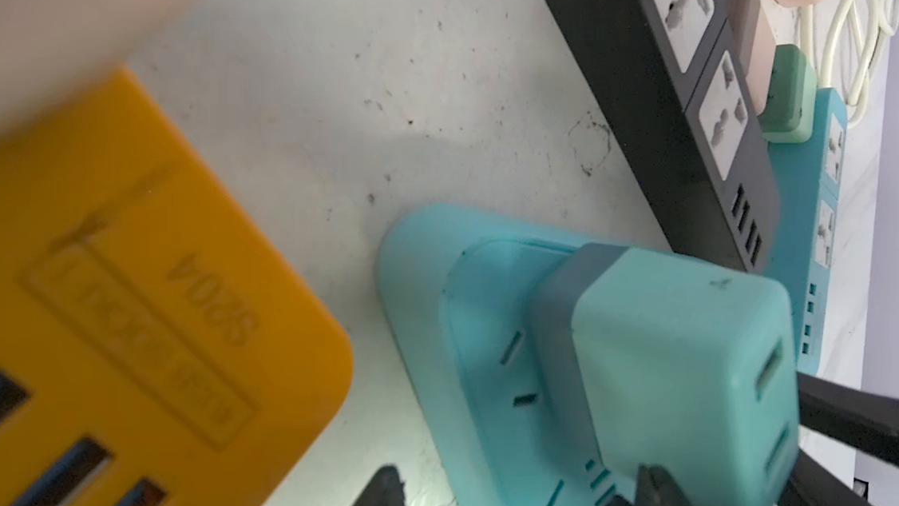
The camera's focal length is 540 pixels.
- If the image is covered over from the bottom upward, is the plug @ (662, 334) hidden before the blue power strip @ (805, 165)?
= yes
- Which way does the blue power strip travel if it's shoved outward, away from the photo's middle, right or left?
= right
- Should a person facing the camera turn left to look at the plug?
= yes
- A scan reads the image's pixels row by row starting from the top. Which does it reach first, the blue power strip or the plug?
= the blue power strip
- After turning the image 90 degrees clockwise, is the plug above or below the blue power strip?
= above
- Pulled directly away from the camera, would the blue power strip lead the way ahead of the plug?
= yes
